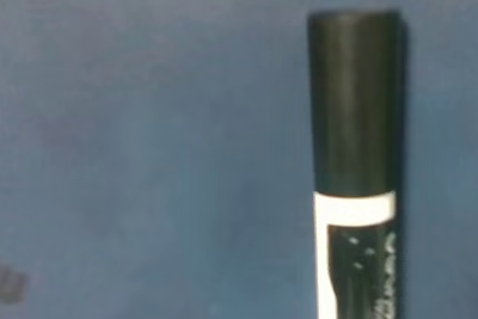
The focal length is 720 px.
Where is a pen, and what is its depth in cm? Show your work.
Location: (355, 253)
Edges: (317, 263), (396, 263)
Size in pixels = 396 - 317 = 79 px
True size: about 1.5 cm
Depth = focal length * true size / size in pixels = 720 * 1.5 / 79 = 13.7 cm
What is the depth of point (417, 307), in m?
0.152
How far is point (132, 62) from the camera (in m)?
0.139
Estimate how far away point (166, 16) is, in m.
0.136
